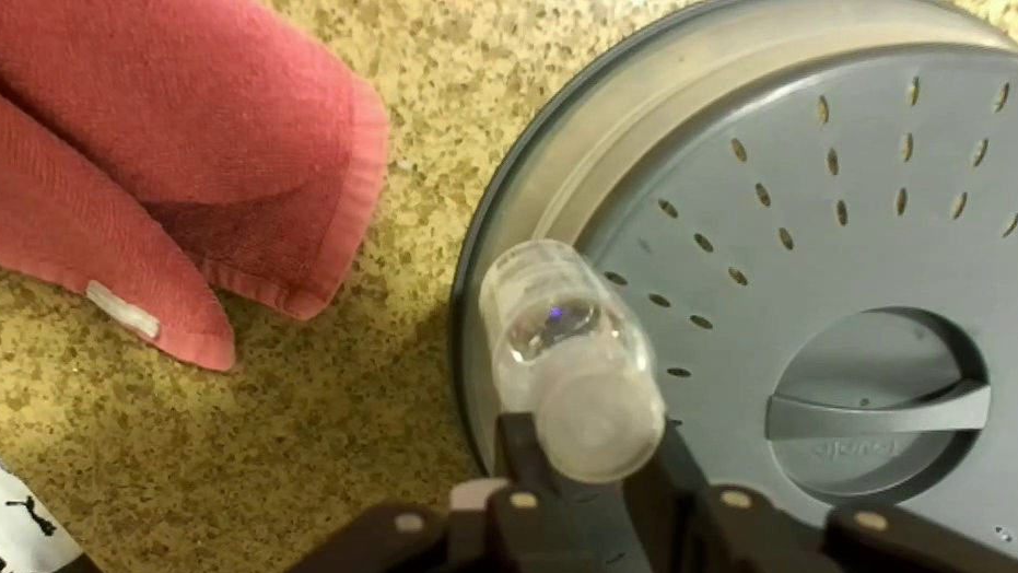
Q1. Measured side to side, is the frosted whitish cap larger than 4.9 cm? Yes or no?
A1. No

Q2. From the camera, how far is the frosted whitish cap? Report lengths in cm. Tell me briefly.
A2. Close to 15.2 cm.

